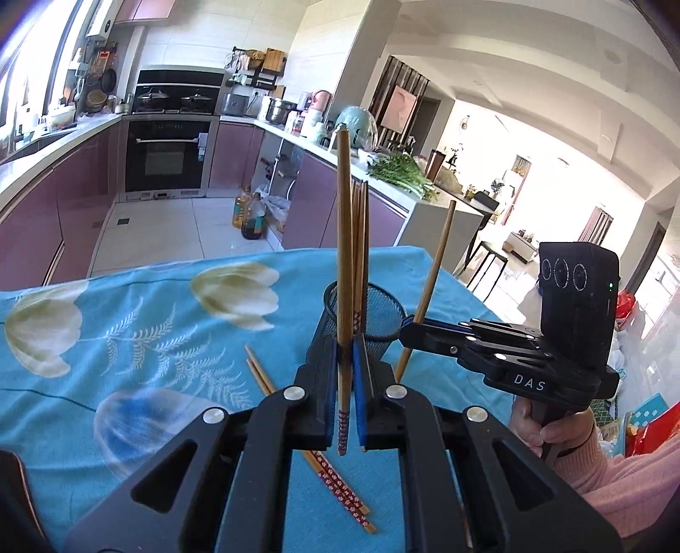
The distance between the lens and the oven @ [166, 157] is 1.70 m.
The distance from the camera to the spot at pixel [314, 488] is 0.17 m.
Along the camera's viewing axis, the spot at pixel [262, 109] is 2.01 m out.
The segment joining the spot at pixel [315, 156] and the spot at pixel [262, 109] has a length of 1.32 m.
The spot at pixel [250, 292] sits 0.35 m from the camera.
Along the camera's viewing axis, the spot at pixel [172, 225] is 1.65 m out.
From the look of it, the spot at pixel [191, 172] is 1.93 m from the camera.
